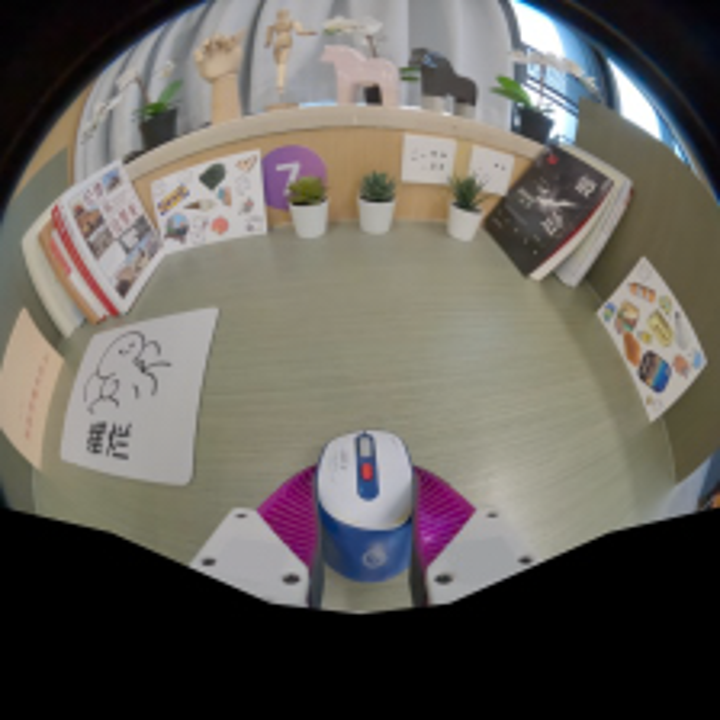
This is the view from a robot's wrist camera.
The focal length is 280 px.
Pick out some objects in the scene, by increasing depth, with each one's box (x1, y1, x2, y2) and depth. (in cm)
1. black book: [485, 145, 614, 280]; 31.7 cm
2. white drawing board: [402, 135, 456, 183]; 35.5 cm
3. sticker sheet: [151, 151, 267, 251]; 36.0 cm
4. small potted succulent: [286, 177, 328, 238]; 36.4 cm
5. white drawing board: [469, 145, 514, 196]; 36.4 cm
6. small potted succulent: [357, 170, 395, 235]; 36.7 cm
7. small potted succulent: [447, 174, 489, 241]; 39.4 cm

